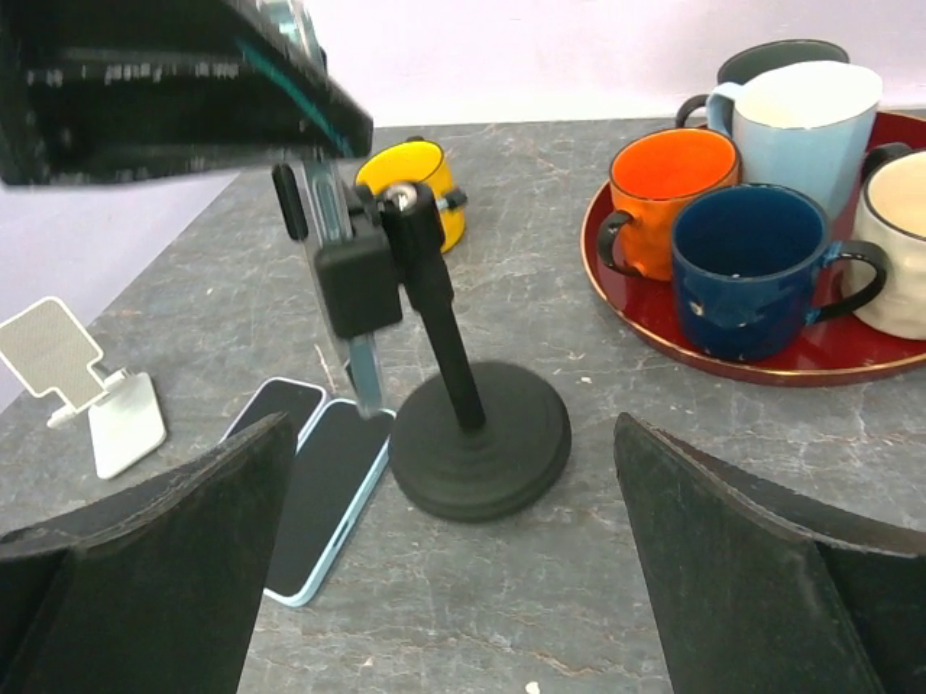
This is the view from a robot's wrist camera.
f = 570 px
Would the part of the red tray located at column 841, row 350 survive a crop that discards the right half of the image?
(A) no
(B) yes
A

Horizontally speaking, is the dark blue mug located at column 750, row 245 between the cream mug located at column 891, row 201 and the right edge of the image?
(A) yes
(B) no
B

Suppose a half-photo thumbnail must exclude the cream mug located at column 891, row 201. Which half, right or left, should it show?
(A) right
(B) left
B

